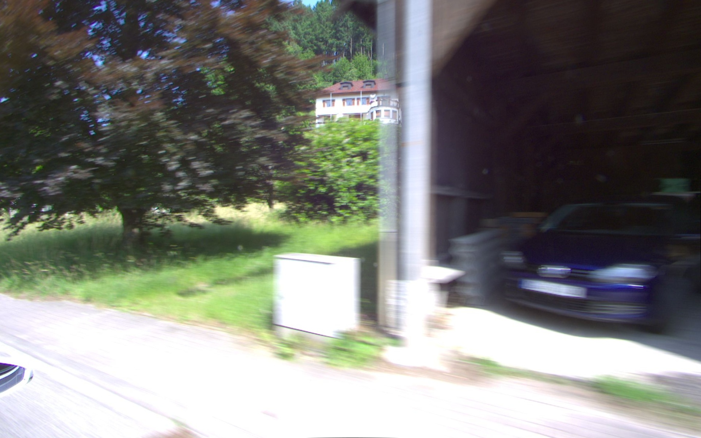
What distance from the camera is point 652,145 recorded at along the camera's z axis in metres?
13.7

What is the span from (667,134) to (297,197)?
14887 millimetres

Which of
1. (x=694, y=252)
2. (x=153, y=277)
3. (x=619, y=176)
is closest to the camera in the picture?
(x=694, y=252)

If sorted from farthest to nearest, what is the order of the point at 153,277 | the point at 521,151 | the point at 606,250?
the point at 521,151, the point at 153,277, the point at 606,250

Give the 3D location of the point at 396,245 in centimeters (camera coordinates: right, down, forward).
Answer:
(51, 21, 403)

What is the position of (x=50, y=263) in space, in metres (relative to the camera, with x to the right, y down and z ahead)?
(-6.72, 0.82, 8.04)

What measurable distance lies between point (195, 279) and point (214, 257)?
181 centimetres

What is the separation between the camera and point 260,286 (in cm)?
552

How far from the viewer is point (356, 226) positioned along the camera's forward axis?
14.5 m

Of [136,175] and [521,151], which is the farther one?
[521,151]

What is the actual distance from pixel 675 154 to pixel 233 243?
54.4ft

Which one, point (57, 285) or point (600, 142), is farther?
point (600, 142)

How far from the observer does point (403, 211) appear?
396 centimetres

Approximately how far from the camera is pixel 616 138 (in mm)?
12672

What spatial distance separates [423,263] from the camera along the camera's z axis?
396 centimetres

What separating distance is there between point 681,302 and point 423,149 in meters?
2.97

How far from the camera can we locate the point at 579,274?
381 centimetres

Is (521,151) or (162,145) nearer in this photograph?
(162,145)

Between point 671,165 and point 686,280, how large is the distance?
13.1m

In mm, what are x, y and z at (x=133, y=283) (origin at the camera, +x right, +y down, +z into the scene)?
(-4132, 1055, 6796)

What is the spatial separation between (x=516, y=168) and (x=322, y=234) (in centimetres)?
697

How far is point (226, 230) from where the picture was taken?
15107 mm

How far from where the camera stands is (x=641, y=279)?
3.61m
